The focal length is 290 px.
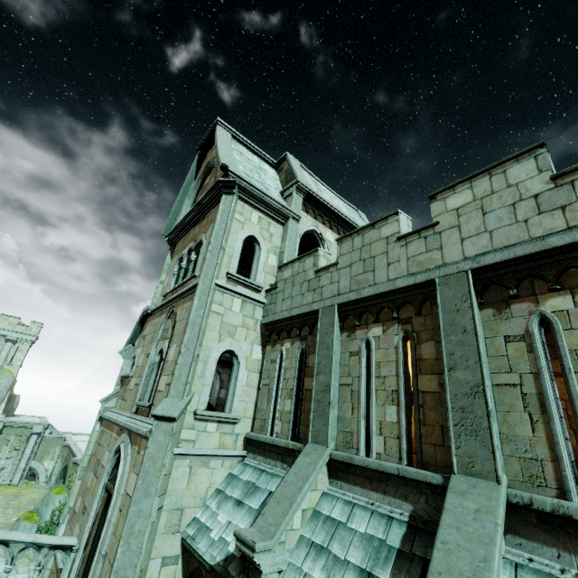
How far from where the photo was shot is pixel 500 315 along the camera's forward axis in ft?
16.2

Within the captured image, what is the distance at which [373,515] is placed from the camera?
5.12 m

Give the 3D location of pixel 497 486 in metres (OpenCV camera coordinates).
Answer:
(2.87, 2.72, 3.99)

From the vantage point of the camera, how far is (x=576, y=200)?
14.8 feet

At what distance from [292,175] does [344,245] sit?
682 cm

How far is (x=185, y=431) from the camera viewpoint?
25.6 feet

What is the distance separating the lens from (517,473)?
4.09m

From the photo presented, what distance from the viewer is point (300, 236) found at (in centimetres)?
1274

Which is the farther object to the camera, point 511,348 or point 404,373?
point 404,373

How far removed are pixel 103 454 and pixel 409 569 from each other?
10.9m

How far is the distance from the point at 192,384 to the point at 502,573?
7166 millimetres

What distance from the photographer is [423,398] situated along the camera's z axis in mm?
5410

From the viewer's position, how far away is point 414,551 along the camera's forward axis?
4.33m

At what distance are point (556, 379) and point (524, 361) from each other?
3259 mm

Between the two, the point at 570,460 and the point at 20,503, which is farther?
the point at 20,503

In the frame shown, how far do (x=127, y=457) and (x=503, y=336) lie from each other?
9831 millimetres

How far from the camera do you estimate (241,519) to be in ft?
21.5

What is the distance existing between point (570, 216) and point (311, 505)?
6.88 m

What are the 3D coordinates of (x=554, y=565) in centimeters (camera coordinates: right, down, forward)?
(322, 336, 351)

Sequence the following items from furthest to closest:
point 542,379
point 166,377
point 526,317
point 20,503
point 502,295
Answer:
point 20,503
point 166,377
point 502,295
point 526,317
point 542,379

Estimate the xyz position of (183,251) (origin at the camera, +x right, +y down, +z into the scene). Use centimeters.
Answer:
(-469, -167, 1288)

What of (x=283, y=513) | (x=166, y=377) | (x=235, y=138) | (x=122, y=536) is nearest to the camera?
(x=283, y=513)
